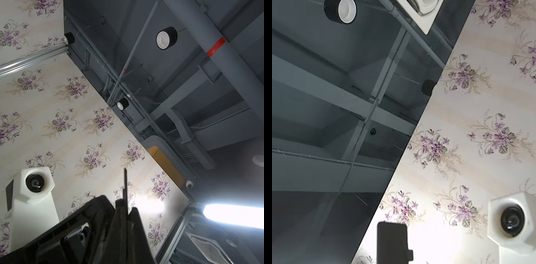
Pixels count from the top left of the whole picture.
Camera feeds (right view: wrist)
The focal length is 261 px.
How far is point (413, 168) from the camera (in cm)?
80.7
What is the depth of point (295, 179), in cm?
229.3
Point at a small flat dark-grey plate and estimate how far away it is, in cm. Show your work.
Position in the image: (392, 247)
Edge pixels: (376, 248), (408, 249)
Span in the image = √((408 − 376)² + (249 − 248)²) = 32 px
Real span ≈ 1.3 cm
Distance = focal length × real span ÷ span in the image = 261 × 1.3 ÷ 32 = 10.6 cm
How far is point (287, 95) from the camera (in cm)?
223.5
